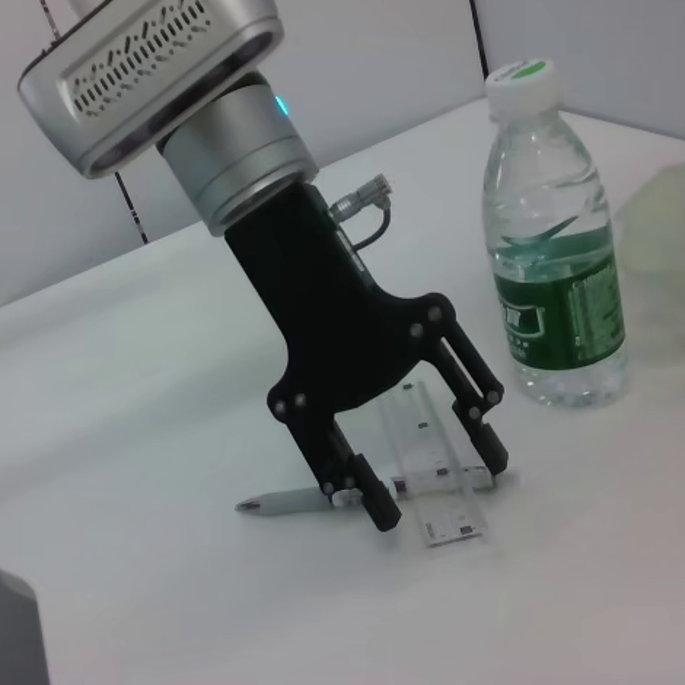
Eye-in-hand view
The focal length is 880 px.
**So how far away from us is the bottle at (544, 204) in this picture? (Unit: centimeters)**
41.7 cm

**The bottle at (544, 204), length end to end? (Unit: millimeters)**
180 mm

